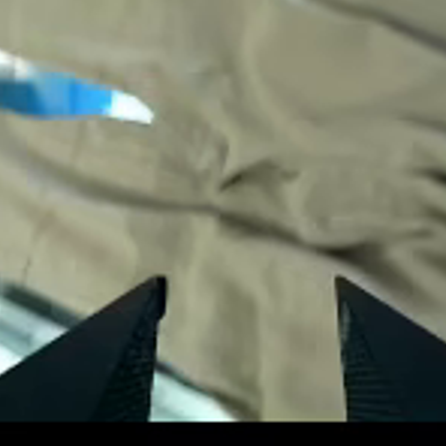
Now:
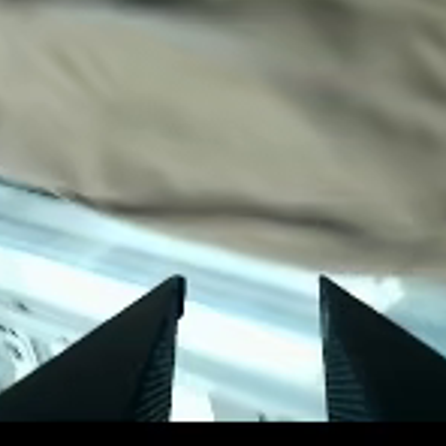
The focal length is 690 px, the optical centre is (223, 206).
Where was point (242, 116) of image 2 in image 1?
hidden
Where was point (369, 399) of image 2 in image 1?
on the gripper
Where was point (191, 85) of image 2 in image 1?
hidden
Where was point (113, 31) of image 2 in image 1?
[302, 284]
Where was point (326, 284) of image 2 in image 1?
on the gripper
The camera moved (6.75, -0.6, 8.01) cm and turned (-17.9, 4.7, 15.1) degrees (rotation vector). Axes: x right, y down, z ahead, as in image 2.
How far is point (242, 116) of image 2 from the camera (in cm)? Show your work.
In image 1: hidden, so can't triangulate
Depth ≈ 35.9 cm
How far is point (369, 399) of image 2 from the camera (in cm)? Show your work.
In image 1: it moves with the camera, so can't triangulate
Depth ≈ 12.2 cm
